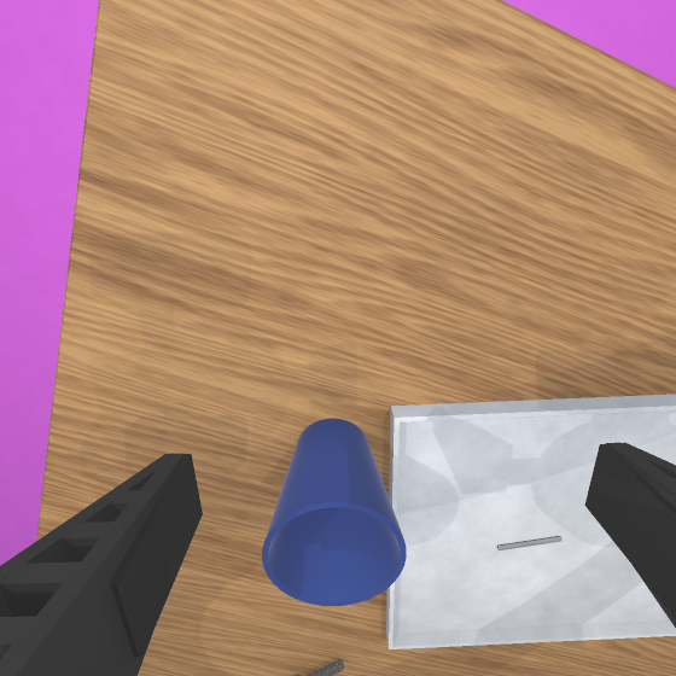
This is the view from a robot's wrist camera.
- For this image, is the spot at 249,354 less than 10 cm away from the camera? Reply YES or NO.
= NO
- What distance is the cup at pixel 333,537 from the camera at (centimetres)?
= 22.3
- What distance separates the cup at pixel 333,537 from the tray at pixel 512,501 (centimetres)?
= 13.4
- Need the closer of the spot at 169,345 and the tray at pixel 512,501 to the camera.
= spot at 169,345
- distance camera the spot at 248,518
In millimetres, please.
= 277
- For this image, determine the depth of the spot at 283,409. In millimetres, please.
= 244
